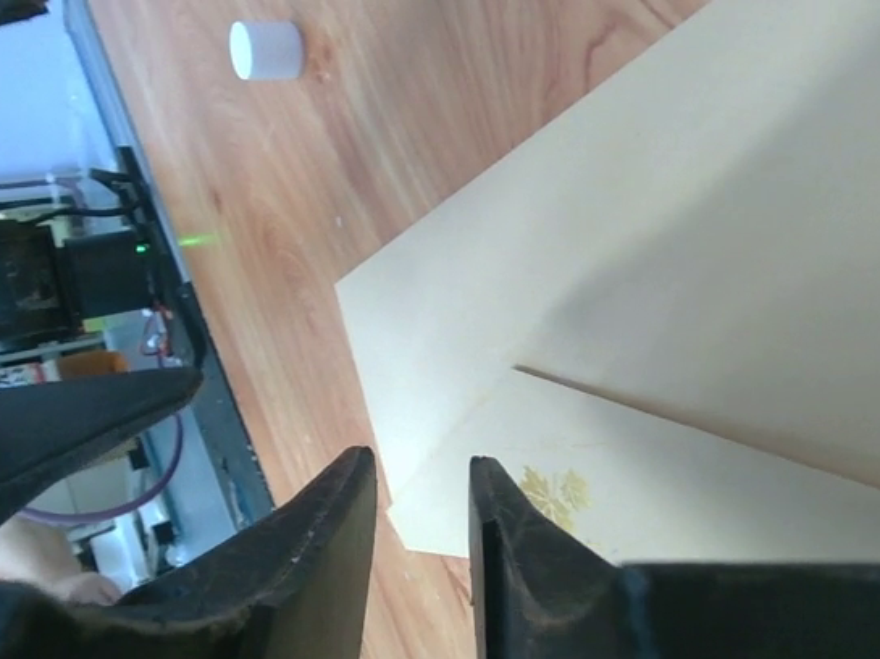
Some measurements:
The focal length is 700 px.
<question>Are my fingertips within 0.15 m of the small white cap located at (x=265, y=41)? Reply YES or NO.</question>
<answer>NO.</answer>
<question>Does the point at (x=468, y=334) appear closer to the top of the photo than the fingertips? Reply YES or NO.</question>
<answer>YES.</answer>
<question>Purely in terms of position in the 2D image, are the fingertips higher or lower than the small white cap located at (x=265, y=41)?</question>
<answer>Lower.</answer>
